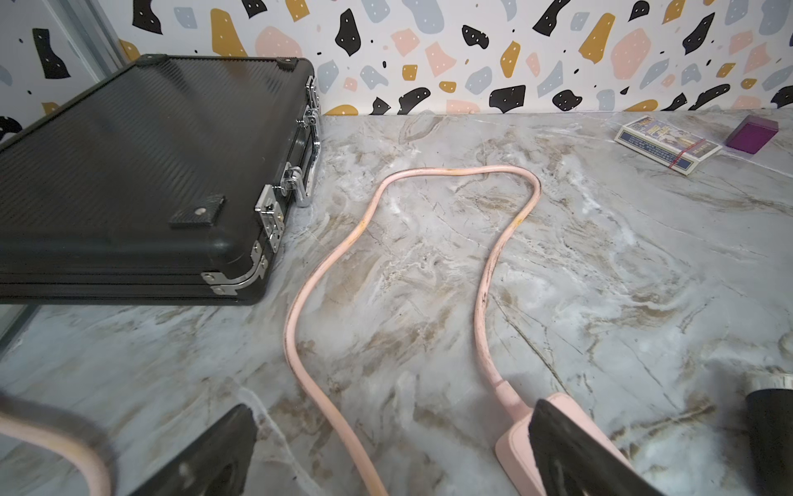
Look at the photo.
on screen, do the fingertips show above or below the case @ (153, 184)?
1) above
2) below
2
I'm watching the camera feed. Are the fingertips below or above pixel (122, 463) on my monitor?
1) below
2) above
2
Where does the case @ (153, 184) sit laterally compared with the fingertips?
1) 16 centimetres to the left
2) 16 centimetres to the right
1
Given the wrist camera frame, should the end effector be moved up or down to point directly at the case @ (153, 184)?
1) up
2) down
1
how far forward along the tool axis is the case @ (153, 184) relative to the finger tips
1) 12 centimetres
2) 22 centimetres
1
